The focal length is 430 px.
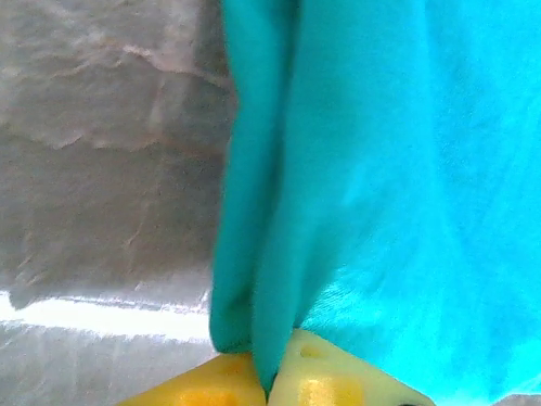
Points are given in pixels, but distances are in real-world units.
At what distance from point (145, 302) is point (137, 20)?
6.8 centimetres

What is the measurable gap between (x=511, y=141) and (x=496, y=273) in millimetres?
45

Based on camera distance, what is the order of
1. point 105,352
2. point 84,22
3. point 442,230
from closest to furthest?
point 84,22, point 105,352, point 442,230

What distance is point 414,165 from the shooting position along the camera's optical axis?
0.116 m

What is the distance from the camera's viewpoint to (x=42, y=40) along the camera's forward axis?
0.083 meters

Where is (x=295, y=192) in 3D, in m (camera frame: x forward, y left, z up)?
(0.100, -0.006, 0.002)

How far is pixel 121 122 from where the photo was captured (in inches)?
3.69

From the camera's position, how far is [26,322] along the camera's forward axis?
10.1 cm

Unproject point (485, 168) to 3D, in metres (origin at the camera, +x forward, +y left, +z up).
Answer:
(0.134, -0.067, 0.011)

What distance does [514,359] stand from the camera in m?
0.151

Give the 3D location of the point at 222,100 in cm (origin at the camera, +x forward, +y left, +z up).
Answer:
(10.0, 1.1, 2.4)

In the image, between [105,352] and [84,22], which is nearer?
[84,22]

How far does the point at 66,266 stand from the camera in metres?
0.100

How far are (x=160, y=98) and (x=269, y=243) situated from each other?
41 millimetres

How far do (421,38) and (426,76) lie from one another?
0.010 meters

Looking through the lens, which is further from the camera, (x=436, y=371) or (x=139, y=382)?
(x=436, y=371)

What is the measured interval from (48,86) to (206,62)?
34mm

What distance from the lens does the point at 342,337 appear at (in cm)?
11.4

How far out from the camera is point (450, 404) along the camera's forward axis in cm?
14.6

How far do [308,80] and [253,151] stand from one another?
0.82 inches

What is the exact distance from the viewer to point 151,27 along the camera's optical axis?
9.0cm

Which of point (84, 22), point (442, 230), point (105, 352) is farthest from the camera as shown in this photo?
point (442, 230)

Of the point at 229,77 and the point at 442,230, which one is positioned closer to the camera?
the point at 229,77
